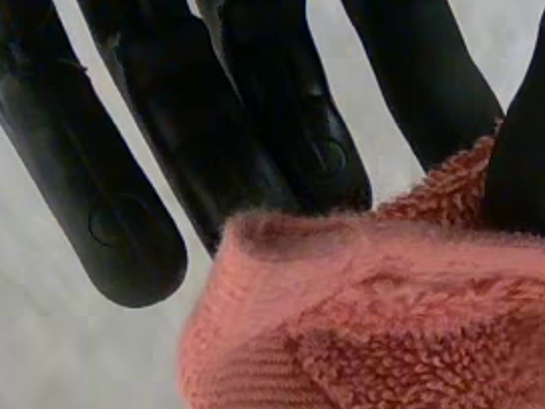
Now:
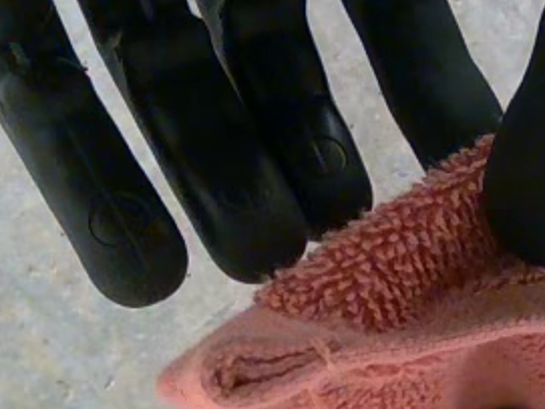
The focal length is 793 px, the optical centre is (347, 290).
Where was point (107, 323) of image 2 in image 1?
[105, 324]
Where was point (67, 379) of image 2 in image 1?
[68, 375]
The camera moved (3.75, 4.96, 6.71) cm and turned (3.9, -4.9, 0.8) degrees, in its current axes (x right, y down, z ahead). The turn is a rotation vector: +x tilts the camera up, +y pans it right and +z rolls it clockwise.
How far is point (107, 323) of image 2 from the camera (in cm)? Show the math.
In image 1: (105, 324)
Lens distortion: small
Without the rotation = (105, 324) rotated by (-3.9, 4.9, -0.8) degrees = (177, 380)
Disparity in x = 177 - 107 = 70 px
Pixels from centre = 177 - 347 = -170 px
Depth = (focal length × move right - pixels from centre × move ahead) / disparity = (793 × 3.75 - (-170) × 6.71) / 70 = (2973.75 - (-1140.7)) / 70 = 4114.45 / 70 = 58.8 cm
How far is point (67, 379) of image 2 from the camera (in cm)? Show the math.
In image 1: (68, 375)
Lens distortion: small
Without the rotation = (68, 375) rotated by (-3.9, 4.9, -0.8) degrees = (141, 431)
Disparity in x = 141 - 67 = 74 px
Pixels from centre = 141 - 347 = -206 px
Depth = (focal length × move right - pixels from centre × move ahead) / disparity = (793 × 3.75 - (-206) × 6.71) / 74 = (2973.75 - (-1382.26)) / 74 = 4356.01 / 74 = 58.9 cm
